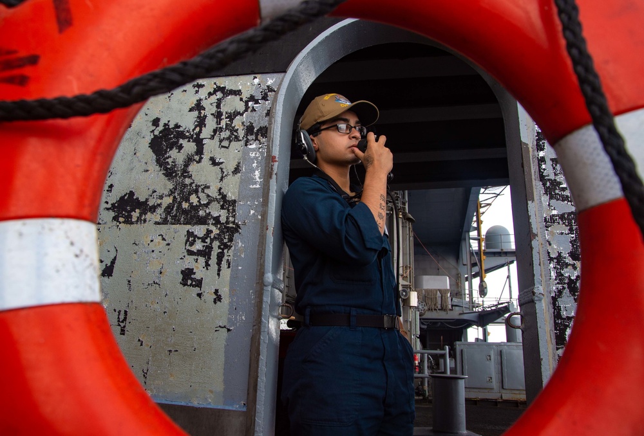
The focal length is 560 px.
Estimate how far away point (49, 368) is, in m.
1.068
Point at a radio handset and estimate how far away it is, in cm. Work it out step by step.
Position in the image: (364, 150)
Edges: (358, 141), (391, 178)
Apparent span = √((391 − 358)² + (178 − 141)²) = 50 px
Actual span ≈ 17.5 cm
Depth = focal length × actual span ÷ apparent span = 560 × 17.5 ÷ 50 = 196.0 cm
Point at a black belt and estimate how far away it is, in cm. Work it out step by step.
Position in the image: (359, 320)
Edges: (308, 318), (397, 322)
Apparent span = √((397 − 308)² + (322 − 318)²) = 89 px
Actual span ≈ 26.0 cm
Depth = focal length × actual span ÷ apparent span = 560 × 26.0 ÷ 89 = 163.6 cm
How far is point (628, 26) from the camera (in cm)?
120.2
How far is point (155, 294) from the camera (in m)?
2.096
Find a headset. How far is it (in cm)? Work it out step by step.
Position in the image: (310, 148)
Edges: (295, 144), (366, 148)
Apparent span = √((366 − 295)² + (148 − 144)²) = 71 px
Actual span ≈ 24.0 cm
Depth = focal length × actual span ÷ apparent span = 560 × 24.0 ÷ 71 = 189.3 cm
